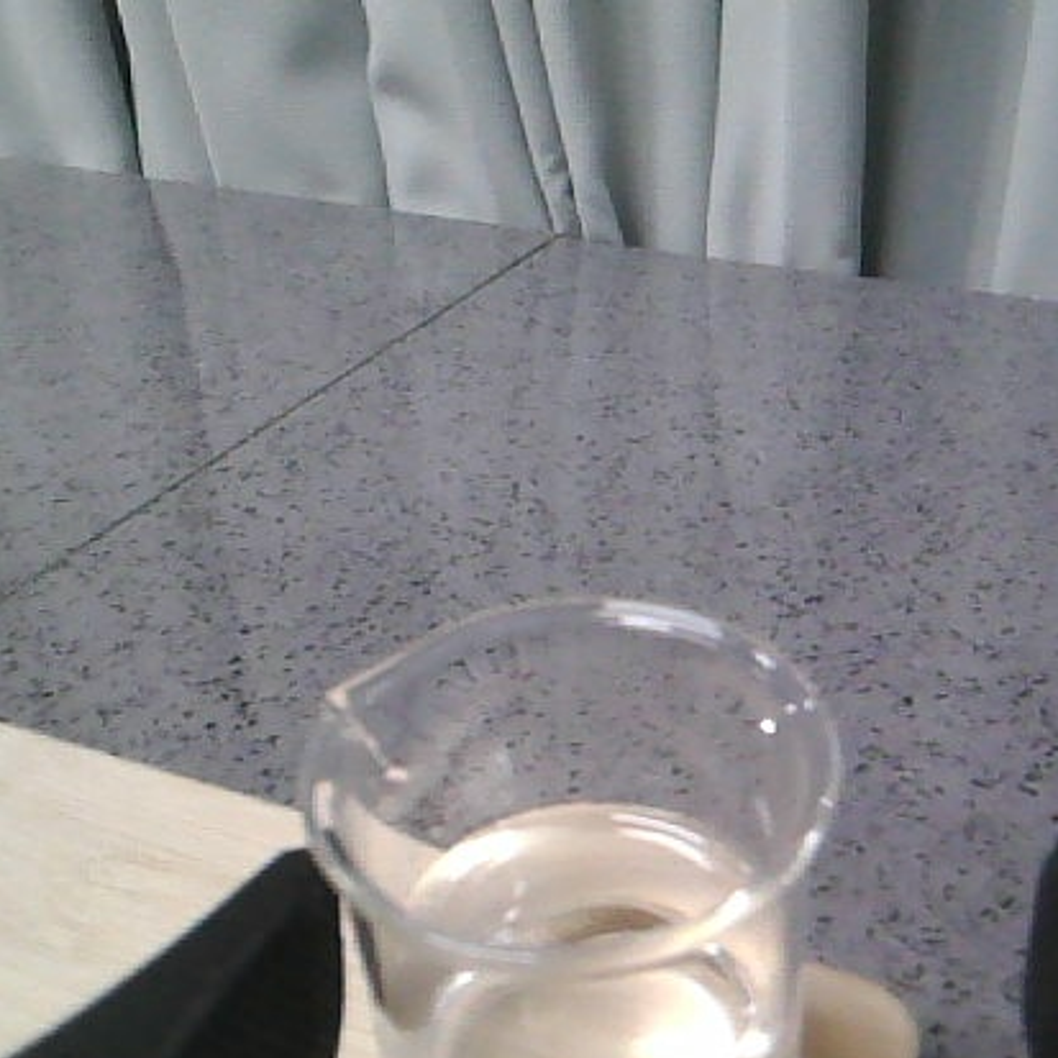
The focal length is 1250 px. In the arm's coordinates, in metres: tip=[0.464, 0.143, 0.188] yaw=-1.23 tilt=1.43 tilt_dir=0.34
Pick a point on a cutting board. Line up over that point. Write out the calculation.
Cutting board: at (42, 864)
Spot straight below the gripper: (712, 951)
Offset right in the image: about -0.095 m
Offset up in the image: about 0.054 m
Image right, in the arm's axes = (cos(yaw), sin(yaw)) = (cos(-1.23), sin(-1.23)) = (0.334, -0.942)
Image up, in the arm's axes = (-sin(yaw), cos(yaw)) = (0.942, 0.334)
Move = offset right * image right + offset up * image up = -0.095 * (0.334, -0.942) + 0.054 * (0.942, 0.334) = (0.019, 0.108) m
Target = tip + move = (0.464, 0.143) + (0.019, 0.108) = (0.483, 0.251) m
Distance to move = sqrt(0.019^2 + 0.108^2) = 0.110 m
Lined up before the move (within 0.02 m)? 0.110 >= 0.02, so no
